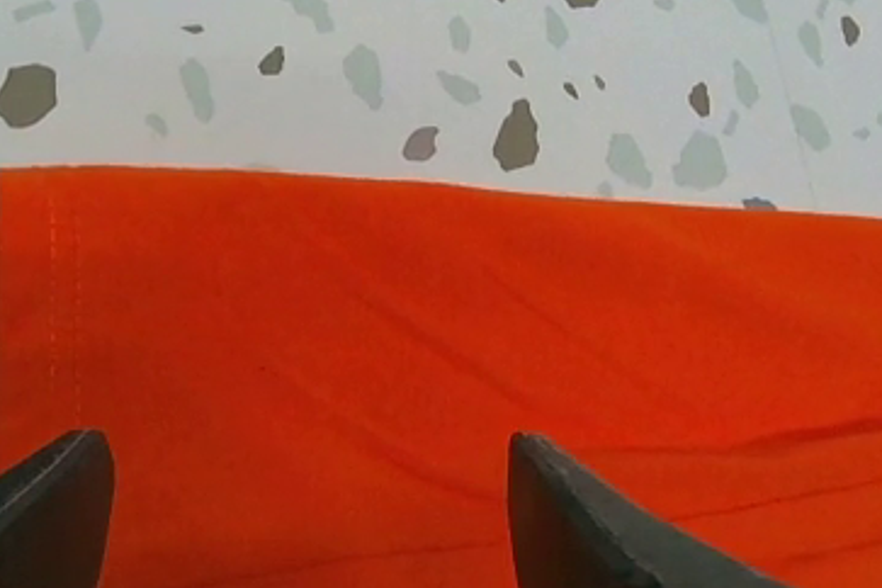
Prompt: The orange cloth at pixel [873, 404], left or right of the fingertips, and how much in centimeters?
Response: 17.2 cm to the right

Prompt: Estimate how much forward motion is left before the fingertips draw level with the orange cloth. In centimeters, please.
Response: 9.2 cm

